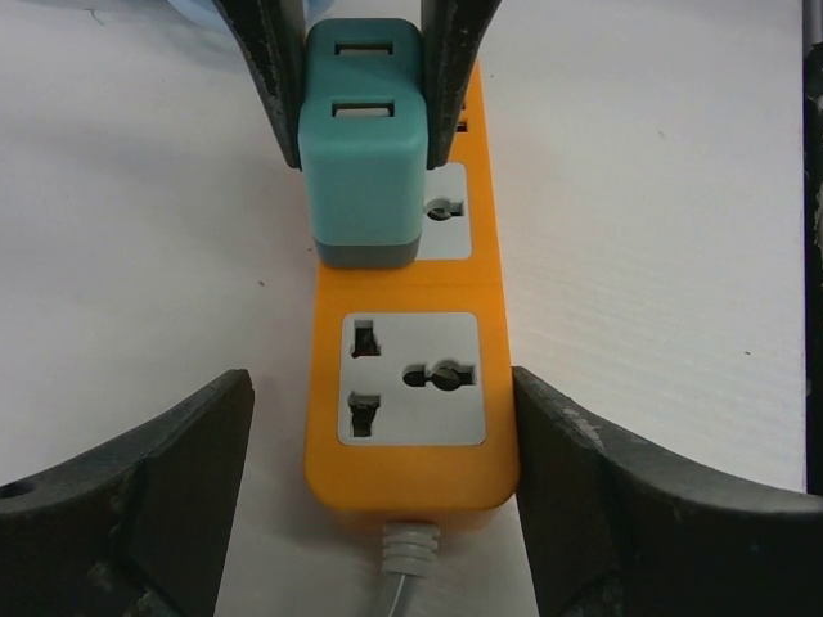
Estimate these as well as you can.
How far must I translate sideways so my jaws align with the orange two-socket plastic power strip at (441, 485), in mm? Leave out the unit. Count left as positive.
-14
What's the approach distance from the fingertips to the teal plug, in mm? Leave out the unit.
22
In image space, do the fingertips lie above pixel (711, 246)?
no
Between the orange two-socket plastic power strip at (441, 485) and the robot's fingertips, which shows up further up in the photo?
the robot's fingertips
